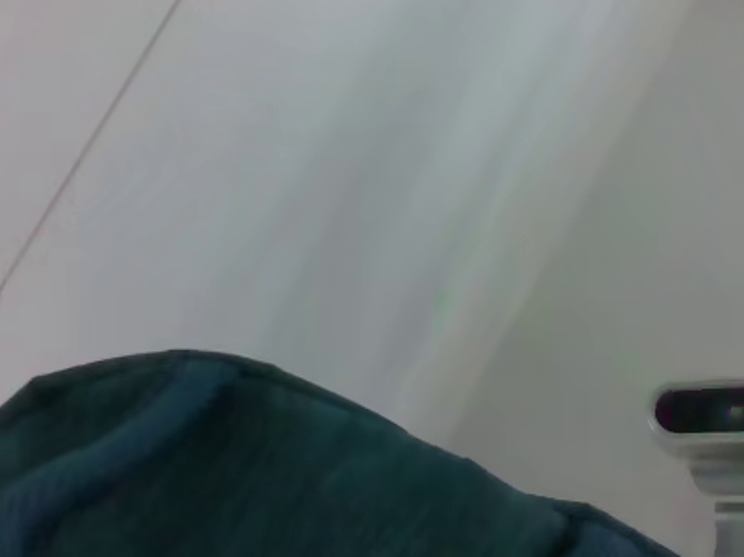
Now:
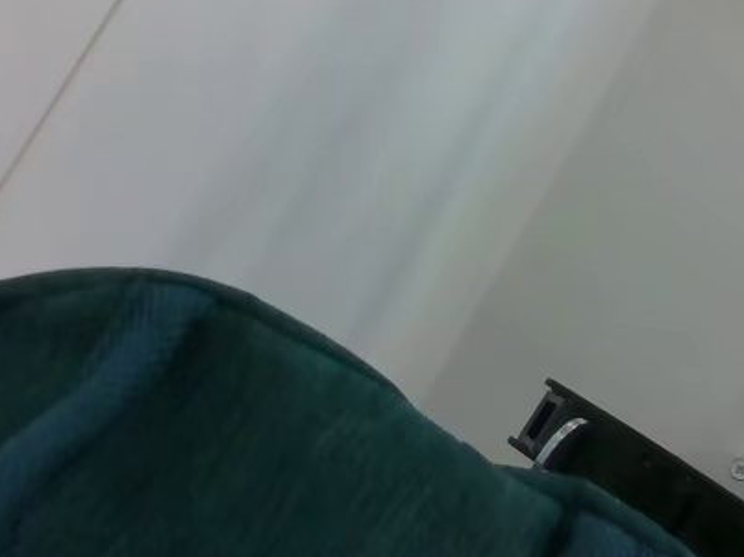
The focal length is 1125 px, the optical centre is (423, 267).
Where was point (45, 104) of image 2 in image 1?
[71, 156]
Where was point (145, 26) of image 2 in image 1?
[168, 77]
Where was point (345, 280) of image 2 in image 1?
[367, 320]
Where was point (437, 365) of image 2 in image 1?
[461, 402]
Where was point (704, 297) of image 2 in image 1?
[727, 328]
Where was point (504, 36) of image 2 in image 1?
[521, 74]
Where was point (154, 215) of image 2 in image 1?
[178, 261]
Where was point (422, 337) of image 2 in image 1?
[445, 375]
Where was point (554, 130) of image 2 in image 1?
[572, 165]
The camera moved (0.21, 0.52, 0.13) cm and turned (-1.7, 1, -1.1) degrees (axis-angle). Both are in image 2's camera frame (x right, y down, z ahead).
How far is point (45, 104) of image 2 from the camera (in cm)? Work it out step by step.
Match in image 1: (71, 156)
Lens distortion: small
Without the rotation = (71, 156) rotated by (1.7, -1, 1.1) degrees = (51, 114)
Disparity in y = 114 - 104 = 10 px
Pixels from centre = 114 - 267 = -153 px
Depth = (focal length · move down - pixels from centre · move ahead) / disparity = (1125 · 0.52 - (-153) · 0.13) / 10 = (585 - (-19.89)) / 10 = 604.89 / 10 = 60.5 cm
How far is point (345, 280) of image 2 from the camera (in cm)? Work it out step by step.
Match in image 1: (367, 320)
Lens distortion: small
Without the rotation = (367, 320) rotated by (1.7, -1, 1.1) degrees = (347, 285)
Disparity in y = 285 - 280 = 5 px, too small to triangulate
Depth ≈ 113.3 cm
